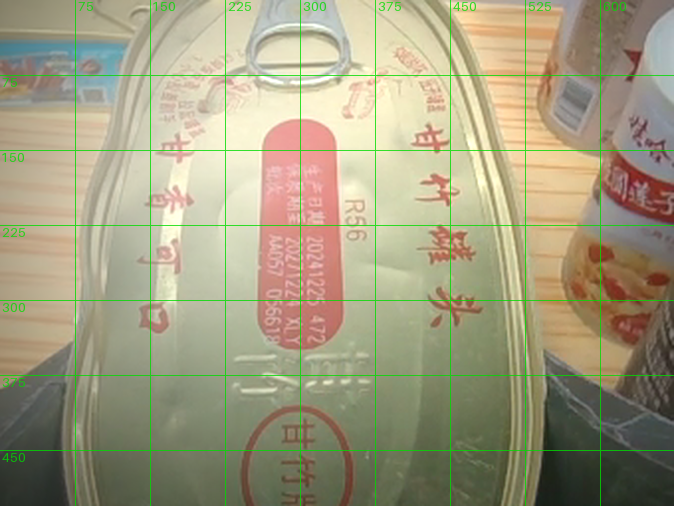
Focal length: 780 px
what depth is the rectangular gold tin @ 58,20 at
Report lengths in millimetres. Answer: 324
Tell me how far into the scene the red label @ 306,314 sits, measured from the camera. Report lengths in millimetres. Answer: 112
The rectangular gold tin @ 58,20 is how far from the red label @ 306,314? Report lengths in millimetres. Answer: 264
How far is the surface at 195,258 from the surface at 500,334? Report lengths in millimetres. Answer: 46
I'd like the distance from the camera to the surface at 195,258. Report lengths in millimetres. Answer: 116
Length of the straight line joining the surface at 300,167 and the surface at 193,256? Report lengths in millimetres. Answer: 23
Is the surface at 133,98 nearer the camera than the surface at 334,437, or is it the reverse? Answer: surface at 334,437
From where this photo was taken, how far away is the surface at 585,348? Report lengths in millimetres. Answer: 311
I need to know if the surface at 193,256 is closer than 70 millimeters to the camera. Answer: no
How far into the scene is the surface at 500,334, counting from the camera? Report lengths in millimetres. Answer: 111
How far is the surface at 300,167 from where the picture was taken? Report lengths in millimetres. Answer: 126
